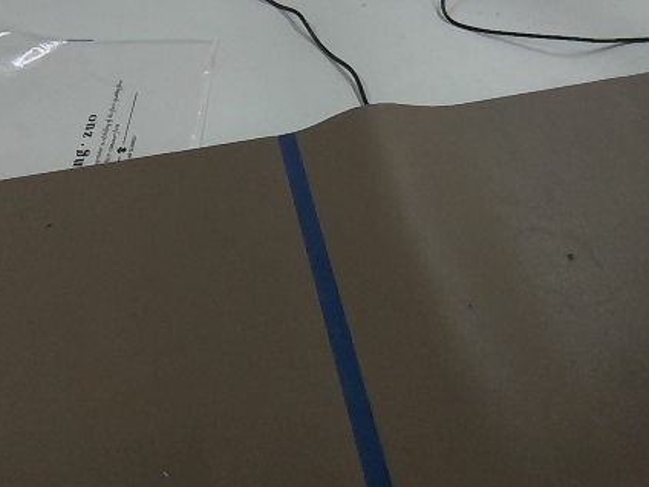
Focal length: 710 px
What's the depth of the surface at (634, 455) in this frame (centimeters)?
29.7 cm
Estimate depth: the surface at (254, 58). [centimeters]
61.0 cm
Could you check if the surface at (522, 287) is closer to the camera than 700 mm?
Yep
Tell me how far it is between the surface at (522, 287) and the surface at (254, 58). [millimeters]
356 mm
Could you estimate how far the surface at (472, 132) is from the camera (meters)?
0.405 m
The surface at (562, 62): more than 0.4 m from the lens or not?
Yep
